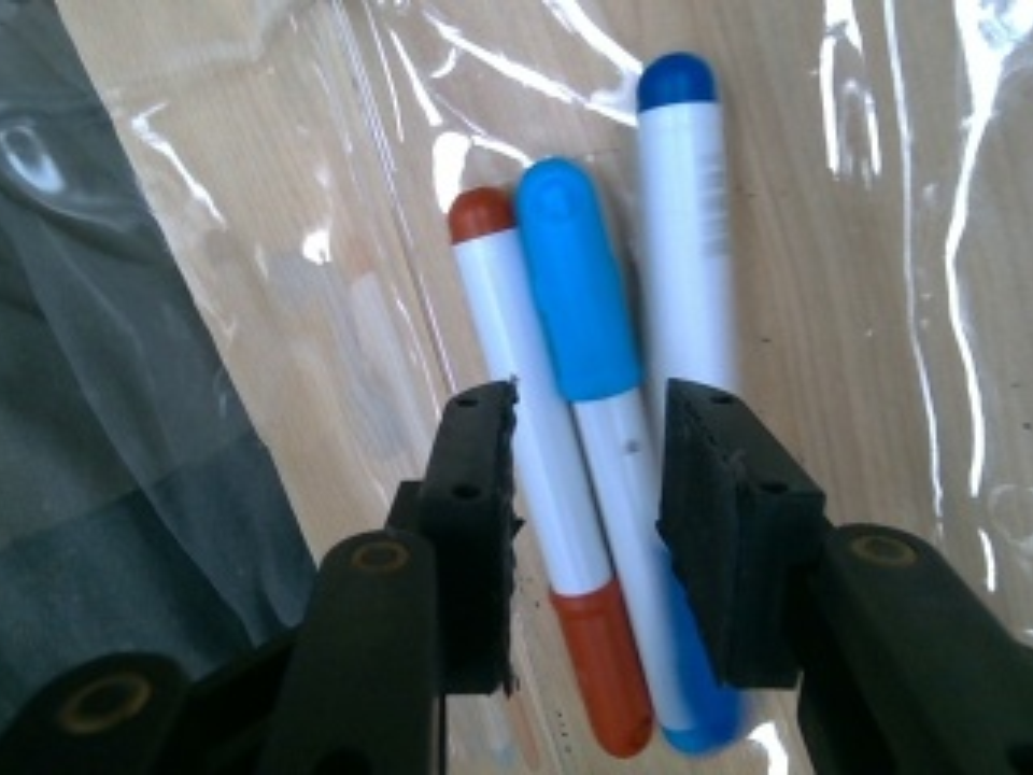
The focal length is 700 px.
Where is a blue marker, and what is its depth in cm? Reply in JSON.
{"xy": [572, 272], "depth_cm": 13.6}
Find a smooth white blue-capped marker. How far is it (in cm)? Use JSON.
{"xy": [682, 185], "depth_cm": 12.9}
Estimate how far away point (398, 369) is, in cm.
17.0
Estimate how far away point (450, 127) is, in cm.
14.9
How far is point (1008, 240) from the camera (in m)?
0.127
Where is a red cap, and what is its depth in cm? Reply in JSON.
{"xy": [479, 214], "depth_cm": 14.2}
